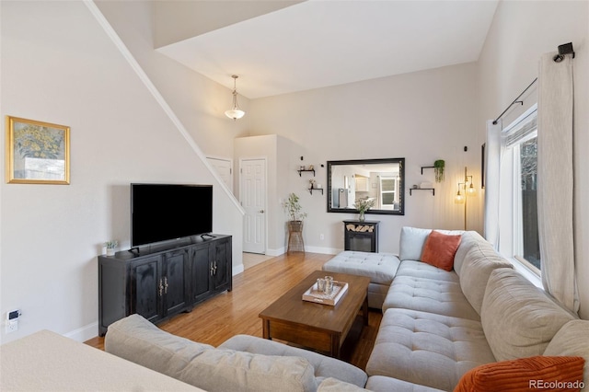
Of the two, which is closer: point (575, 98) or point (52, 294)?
point (575, 98)

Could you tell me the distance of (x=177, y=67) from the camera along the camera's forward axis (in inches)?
186

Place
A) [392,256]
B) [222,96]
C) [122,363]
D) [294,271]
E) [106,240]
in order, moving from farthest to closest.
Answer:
[222,96] > [294,271] > [392,256] > [106,240] > [122,363]

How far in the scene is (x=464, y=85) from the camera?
473 cm

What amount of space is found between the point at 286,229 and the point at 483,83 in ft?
14.1

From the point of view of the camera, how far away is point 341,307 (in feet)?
7.22

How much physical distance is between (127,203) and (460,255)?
3.53 metres

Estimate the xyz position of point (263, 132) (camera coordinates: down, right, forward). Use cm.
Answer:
(-147, -71, 642)

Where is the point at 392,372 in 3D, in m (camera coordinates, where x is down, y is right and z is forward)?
(0.89, 0.50, 1.42)

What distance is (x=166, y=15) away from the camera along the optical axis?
4.21 meters

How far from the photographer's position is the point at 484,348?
1574 millimetres

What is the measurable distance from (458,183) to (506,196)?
1829 millimetres

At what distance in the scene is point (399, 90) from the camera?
5.21 m

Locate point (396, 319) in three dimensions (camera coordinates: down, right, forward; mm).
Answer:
(852, 700, 1928)

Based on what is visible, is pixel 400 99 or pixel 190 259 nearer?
pixel 190 259

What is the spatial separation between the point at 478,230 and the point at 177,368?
4.85m

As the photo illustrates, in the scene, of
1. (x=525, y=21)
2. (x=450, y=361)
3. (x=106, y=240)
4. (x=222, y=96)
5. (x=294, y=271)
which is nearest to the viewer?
(x=450, y=361)

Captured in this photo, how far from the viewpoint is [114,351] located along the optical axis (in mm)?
995

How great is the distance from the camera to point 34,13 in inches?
89.3

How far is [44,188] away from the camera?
2.32m

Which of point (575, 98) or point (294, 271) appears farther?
point (294, 271)

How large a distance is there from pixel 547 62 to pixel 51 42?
3618mm

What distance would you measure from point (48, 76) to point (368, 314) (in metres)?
3.69
